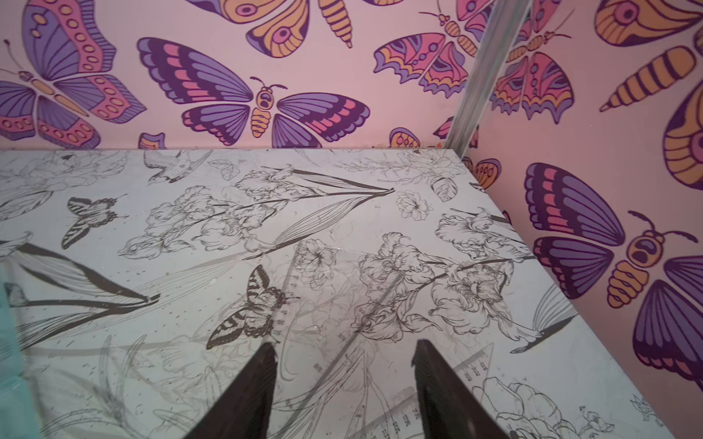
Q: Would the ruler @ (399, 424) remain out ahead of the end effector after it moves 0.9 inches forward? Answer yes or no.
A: yes
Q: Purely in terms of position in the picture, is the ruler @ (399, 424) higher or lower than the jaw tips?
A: lower
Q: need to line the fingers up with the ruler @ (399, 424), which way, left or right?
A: right
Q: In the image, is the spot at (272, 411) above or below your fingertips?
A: below
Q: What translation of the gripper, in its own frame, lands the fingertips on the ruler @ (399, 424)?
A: right 1.7 inches, down 5.6 inches, forward 1.8 inches
